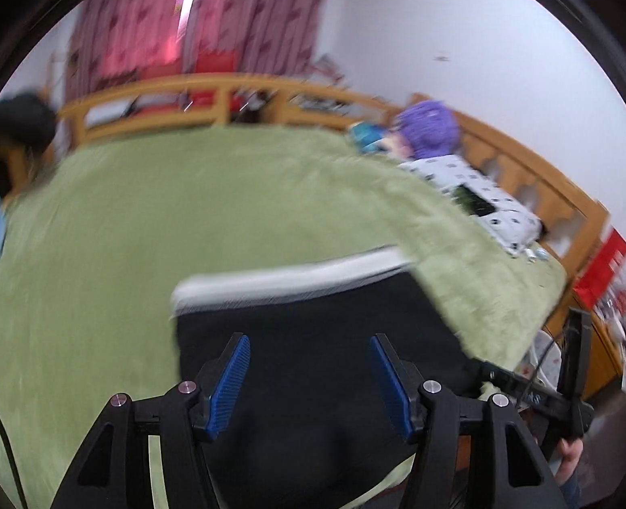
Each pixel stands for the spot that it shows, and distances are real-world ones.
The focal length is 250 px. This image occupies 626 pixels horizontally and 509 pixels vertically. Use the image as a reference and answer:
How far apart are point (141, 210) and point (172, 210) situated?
7.6 centimetres

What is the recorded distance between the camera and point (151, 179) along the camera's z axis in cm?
54.0

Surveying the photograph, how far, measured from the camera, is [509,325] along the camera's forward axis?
15.66 inches

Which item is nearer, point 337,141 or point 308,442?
point 308,442

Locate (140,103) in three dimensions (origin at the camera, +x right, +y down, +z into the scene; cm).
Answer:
(-124.6, -115.1, 124.0)

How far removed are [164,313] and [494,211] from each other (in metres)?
1.052

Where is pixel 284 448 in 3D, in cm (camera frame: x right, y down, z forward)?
(-2.1, 14.2, 14.1)

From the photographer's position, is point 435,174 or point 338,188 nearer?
point 338,188

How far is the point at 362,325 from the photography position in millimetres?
254

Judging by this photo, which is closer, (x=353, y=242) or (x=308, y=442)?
(x=308, y=442)

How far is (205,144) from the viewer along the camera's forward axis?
2.499ft

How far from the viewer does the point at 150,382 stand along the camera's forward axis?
0.205 m

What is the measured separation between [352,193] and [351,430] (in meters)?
0.604

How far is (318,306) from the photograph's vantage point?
26.3cm

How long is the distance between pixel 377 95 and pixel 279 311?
2.008 m

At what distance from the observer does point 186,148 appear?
718 mm

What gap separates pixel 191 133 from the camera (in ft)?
2.704
